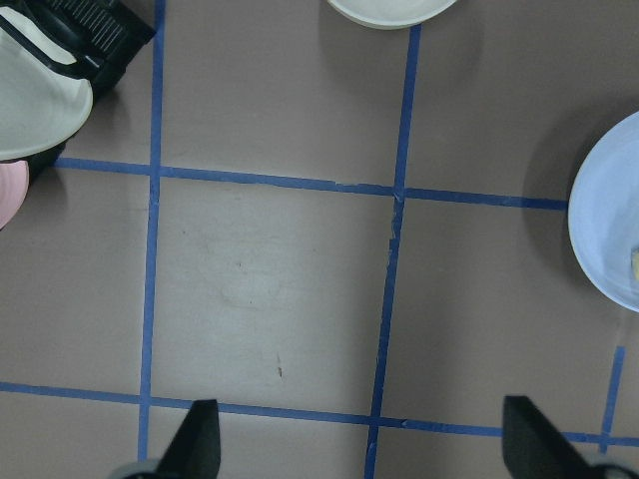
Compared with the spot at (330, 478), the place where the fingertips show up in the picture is higher.
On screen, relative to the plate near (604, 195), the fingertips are lower.
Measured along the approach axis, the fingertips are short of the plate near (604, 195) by 29.8 cm.
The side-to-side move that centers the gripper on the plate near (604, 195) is 25.8 cm right.
